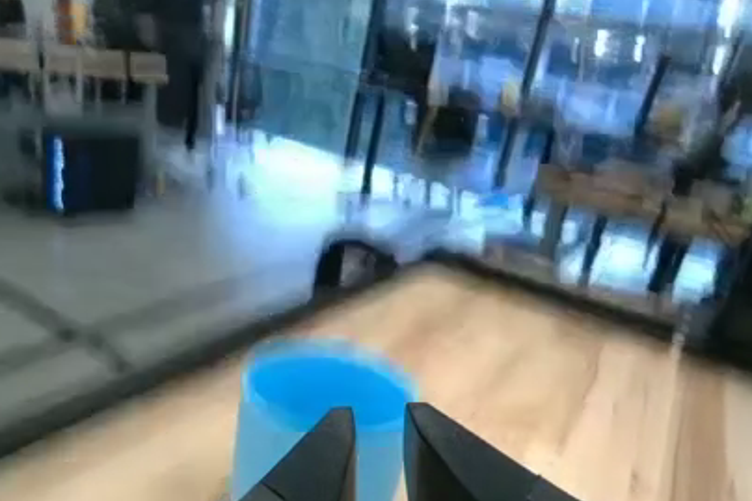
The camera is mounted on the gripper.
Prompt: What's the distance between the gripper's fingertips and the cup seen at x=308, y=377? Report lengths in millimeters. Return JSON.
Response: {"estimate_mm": 218}

